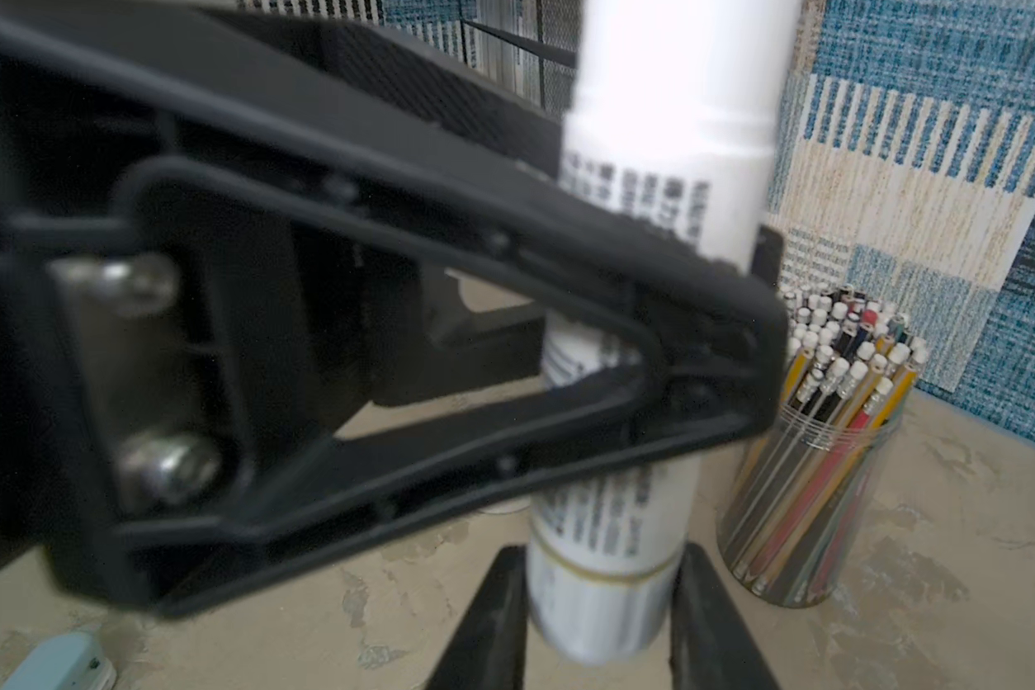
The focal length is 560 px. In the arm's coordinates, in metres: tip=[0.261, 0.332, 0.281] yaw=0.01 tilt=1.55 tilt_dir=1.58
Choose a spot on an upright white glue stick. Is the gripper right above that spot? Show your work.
Upright white glue stick: at (673, 121)
Going straight down, the gripper lands at: (594, 584)
Offset right in the image: about 0.005 m
Offset up in the image: about -0.003 m
Image right, in the arm's axes = (cos(yaw), sin(yaw)) = (cos(0.01), sin(0.01)) = (1.000, 0.010)
Image up, in the arm's axes = (-sin(yaw), cos(yaw)) = (-0.010, 1.000)
Move = offset right * image right + offset up * image up = 0.005 * (1.000, 0.010) + (-0.003) * (-0.010, 1.000) = (0.005, -0.003) m
Goal = tip + move = (0.261, 0.332) + (0.005, -0.003) = (0.266, 0.329) m
Distance to move = sqrt(0.005^2 + (-0.003)^2) = 0.006 m
Lined up (within 0.02 m)? 0.006 < 0.02, so yes
